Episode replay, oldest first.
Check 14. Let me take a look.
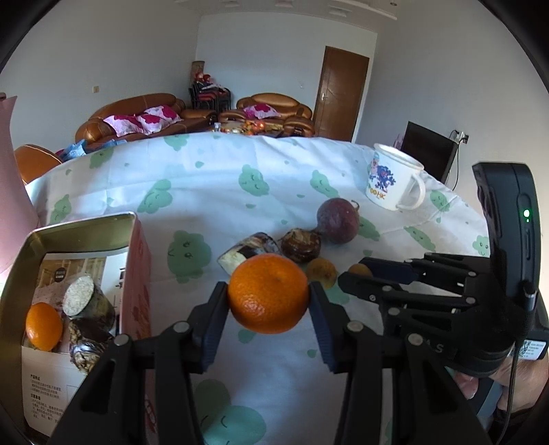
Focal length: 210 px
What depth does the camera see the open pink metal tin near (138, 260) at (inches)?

5.4 in

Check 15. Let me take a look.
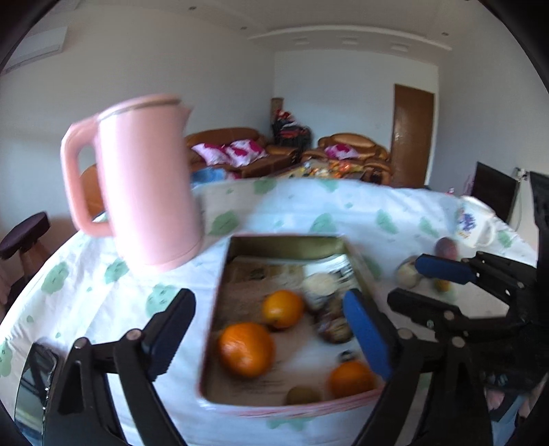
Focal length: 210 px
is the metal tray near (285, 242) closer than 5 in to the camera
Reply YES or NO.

NO

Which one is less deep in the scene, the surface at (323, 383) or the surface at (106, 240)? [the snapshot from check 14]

The surface at (323, 383)

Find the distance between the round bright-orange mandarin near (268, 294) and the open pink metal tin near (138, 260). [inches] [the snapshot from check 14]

4.2 in

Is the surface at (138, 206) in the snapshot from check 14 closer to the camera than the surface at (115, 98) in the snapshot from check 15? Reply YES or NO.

YES

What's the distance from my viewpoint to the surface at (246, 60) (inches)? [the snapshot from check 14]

118.8 in

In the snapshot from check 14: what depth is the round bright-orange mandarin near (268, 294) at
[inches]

3.9 in

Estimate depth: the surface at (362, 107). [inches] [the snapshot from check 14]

130.3 in

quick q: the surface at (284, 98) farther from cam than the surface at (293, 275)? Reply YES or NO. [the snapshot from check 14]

YES

